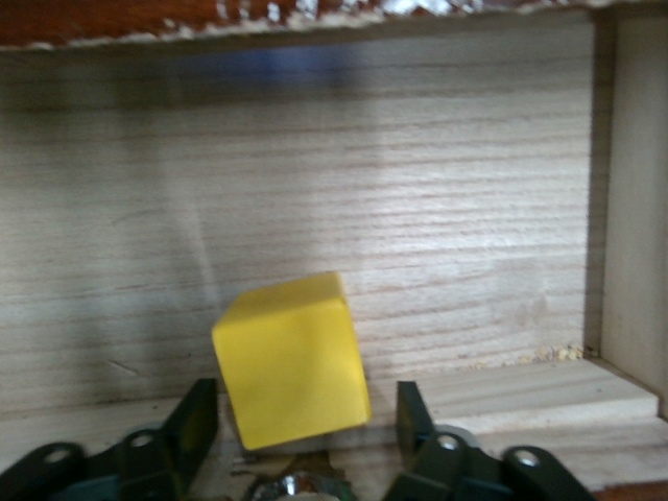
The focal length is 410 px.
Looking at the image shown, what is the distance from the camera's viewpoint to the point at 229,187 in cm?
18.0

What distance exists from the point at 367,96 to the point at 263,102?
46mm

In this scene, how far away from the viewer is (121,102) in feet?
0.565

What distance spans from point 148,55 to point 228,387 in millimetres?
140

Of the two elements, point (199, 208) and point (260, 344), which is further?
point (199, 208)

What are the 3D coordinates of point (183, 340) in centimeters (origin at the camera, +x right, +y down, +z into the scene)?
(-7.2, 4.2, 18.9)

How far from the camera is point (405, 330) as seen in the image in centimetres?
19.5

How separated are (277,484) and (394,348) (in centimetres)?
7.9

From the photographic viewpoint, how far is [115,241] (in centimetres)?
18.1

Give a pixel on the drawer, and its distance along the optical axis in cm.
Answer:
[418,208], 18.6 cm

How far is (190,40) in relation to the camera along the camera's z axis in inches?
3.53

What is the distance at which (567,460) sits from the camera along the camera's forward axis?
14.8cm

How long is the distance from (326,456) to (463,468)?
0.250 feet

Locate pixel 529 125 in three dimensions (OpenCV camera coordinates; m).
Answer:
(0.088, -0.058, 0.183)

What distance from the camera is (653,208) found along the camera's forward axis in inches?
6.50

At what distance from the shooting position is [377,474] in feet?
0.504

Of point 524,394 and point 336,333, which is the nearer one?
point 336,333

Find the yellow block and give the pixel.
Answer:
[292,359]

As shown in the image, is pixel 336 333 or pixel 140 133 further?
pixel 140 133
